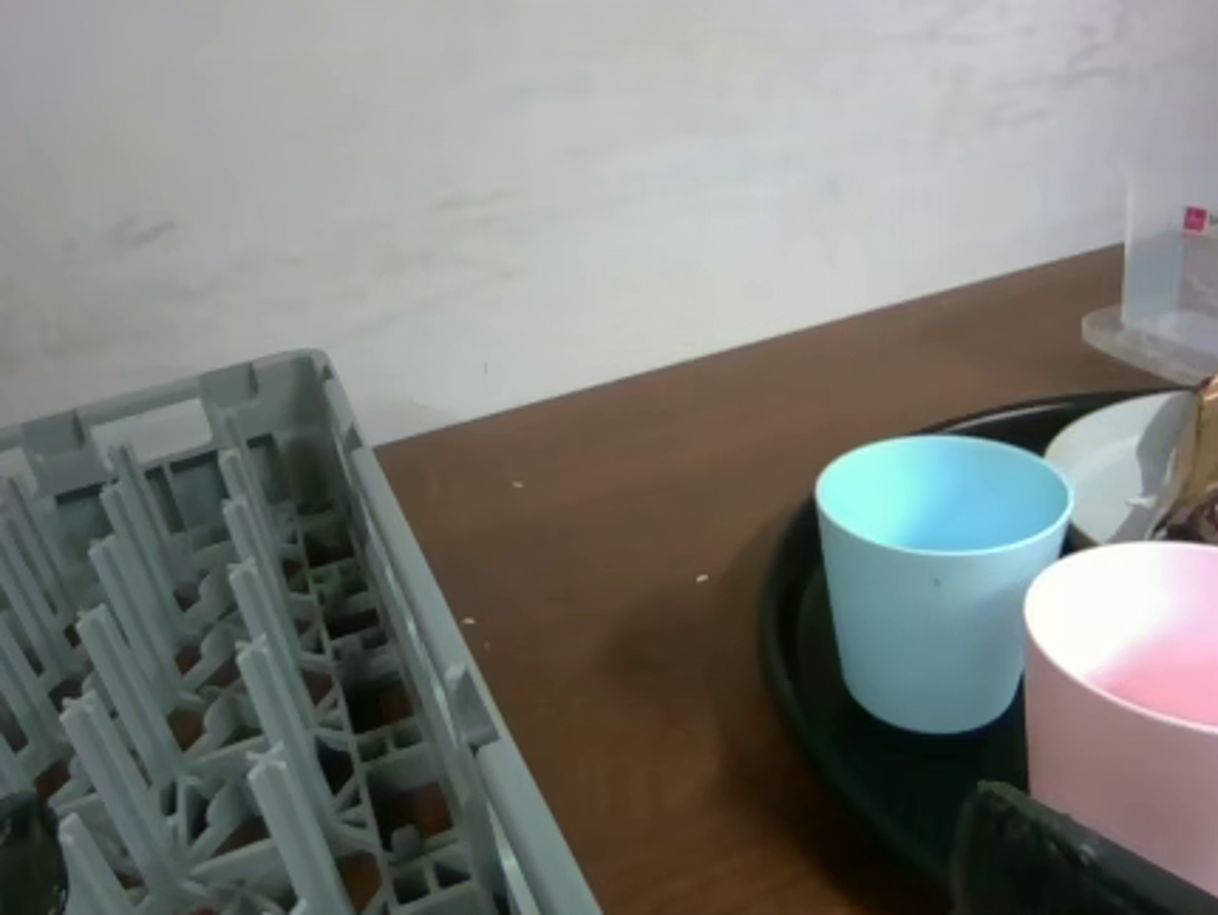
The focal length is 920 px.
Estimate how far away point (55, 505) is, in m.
0.496
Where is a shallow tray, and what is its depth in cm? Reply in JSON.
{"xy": [905, 777], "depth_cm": 30.6}
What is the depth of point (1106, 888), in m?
0.072
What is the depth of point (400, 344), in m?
0.610
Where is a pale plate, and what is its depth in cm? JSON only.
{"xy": [1108, 451], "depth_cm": 43.1}
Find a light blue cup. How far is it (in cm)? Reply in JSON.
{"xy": [944, 508], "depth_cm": 32.6}
